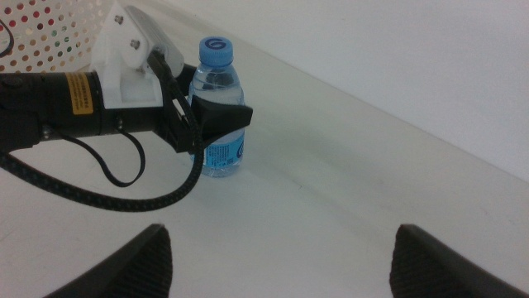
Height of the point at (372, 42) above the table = 9.7 centimeters
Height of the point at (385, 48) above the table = 9.6 centimeters
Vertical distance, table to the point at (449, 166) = 0.0 centimeters
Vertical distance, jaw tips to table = 25.1 centimeters
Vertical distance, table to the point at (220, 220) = 0.0 centimeters
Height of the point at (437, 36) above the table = 13.9 centimeters
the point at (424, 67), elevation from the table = 9.4 centimeters
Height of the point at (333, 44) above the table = 6.8 centimeters
